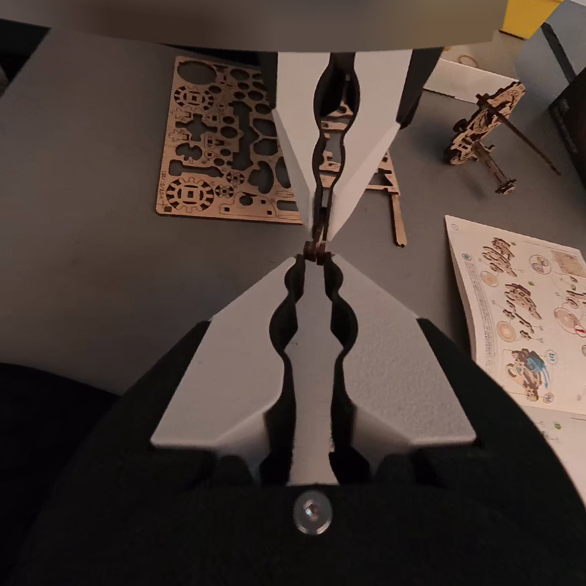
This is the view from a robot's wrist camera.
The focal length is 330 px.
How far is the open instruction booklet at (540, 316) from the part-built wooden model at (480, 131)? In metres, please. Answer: I get 0.175 m.
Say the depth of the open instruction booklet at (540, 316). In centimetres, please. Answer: Somewhere near 22.7 cm.
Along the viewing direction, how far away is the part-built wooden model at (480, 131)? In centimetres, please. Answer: Maybe 28.2 cm.
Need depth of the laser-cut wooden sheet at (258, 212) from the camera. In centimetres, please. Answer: I'd say 23.4 cm.
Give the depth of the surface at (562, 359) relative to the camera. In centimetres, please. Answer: I'd say 21.4 cm.
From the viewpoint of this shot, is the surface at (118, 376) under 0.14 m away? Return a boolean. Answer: False
